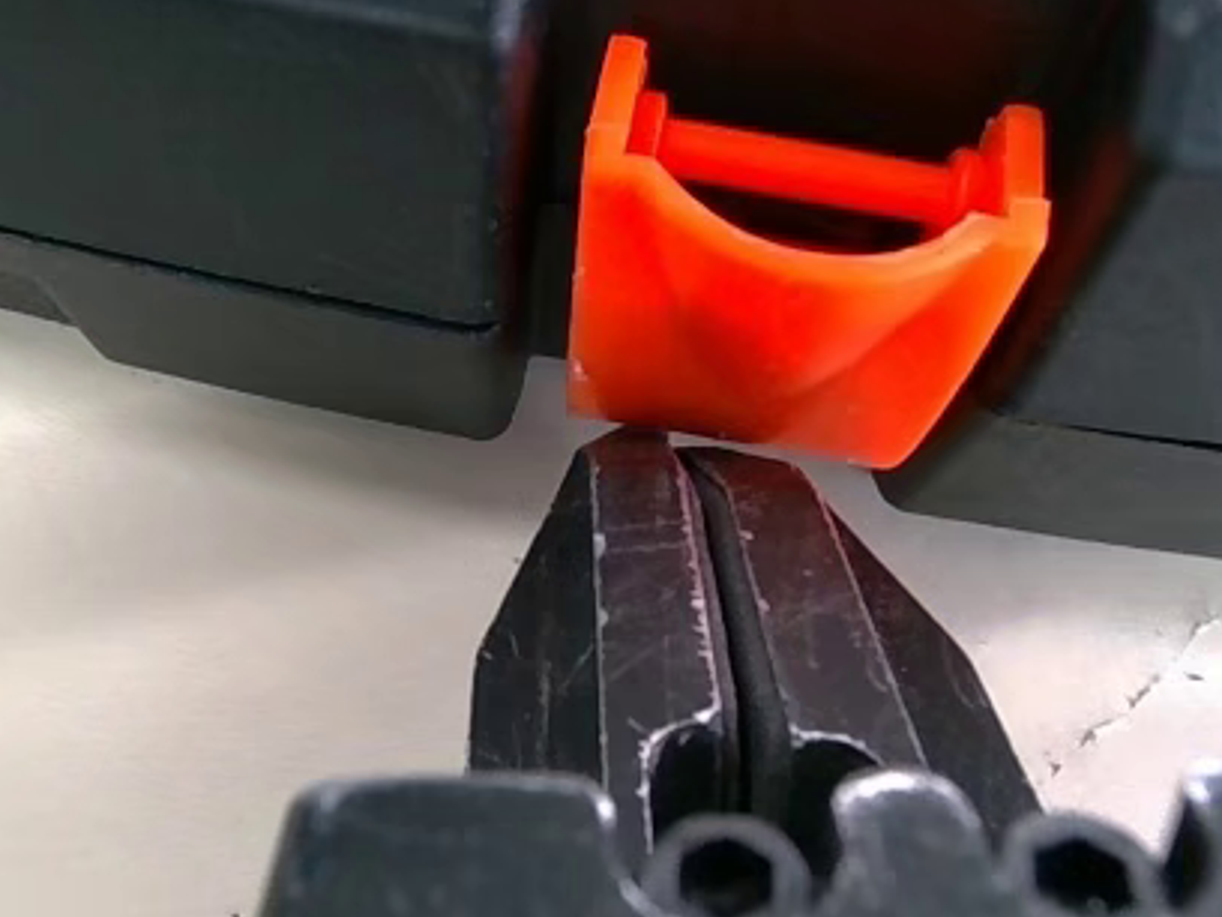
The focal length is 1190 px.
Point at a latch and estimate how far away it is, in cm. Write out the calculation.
Location: (804, 310)
Edges: (576, 222), (1015, 298)
Size in pixels = √((1015 − 576)² + (298 − 222)²) = 446 px
True size ≈ 2.6 cm
Distance from the camera = focal length × true size ÷ size in pixels = 1190 × 2.6 ÷ 446 = 6.9 cm
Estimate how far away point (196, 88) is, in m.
0.066
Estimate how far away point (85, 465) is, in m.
0.112
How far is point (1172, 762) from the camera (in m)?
0.104
